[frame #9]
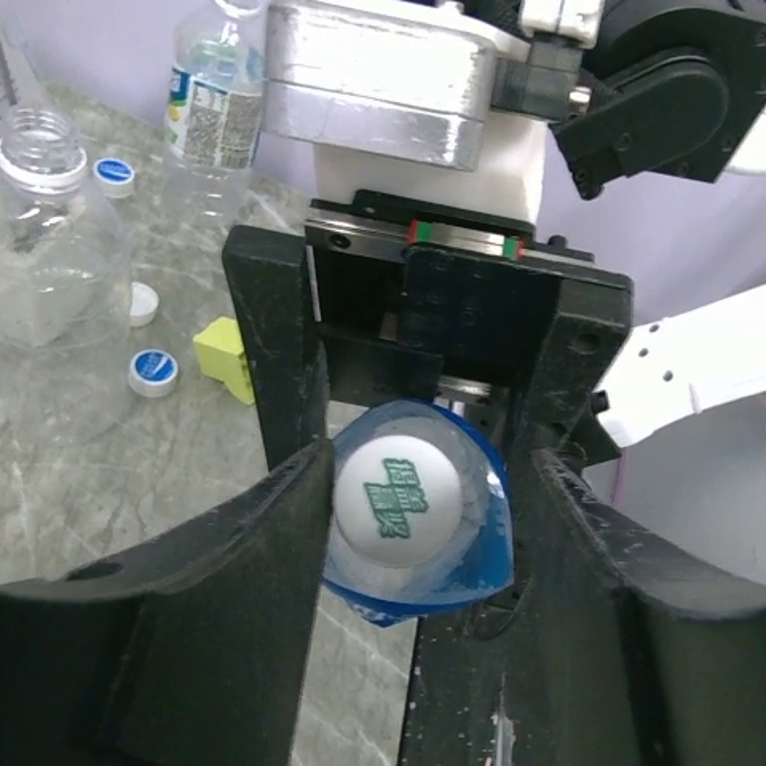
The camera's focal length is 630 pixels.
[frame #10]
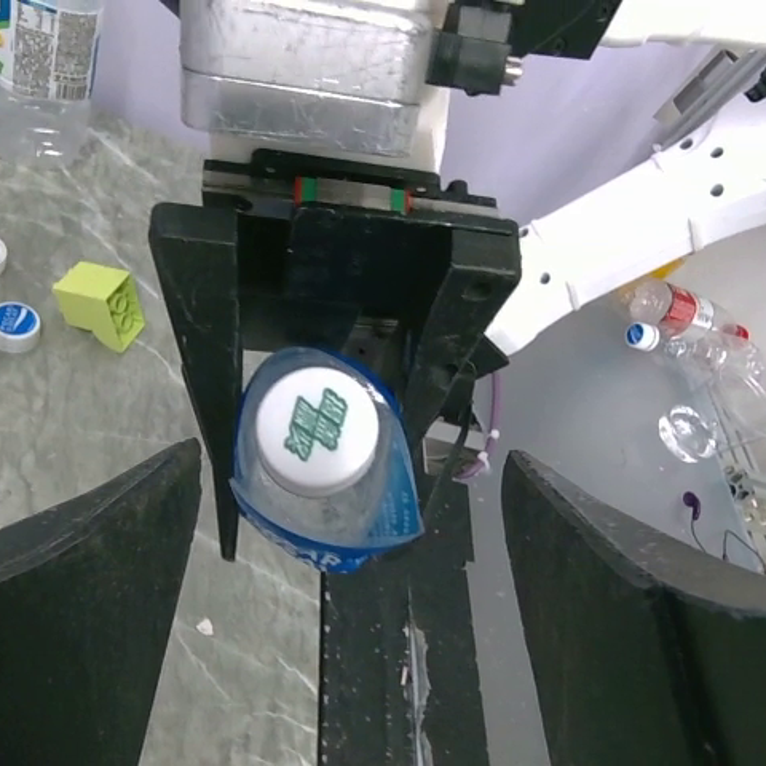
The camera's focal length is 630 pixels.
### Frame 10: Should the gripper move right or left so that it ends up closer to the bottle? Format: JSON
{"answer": "left"}

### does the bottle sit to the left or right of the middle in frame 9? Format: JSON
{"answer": "left"}

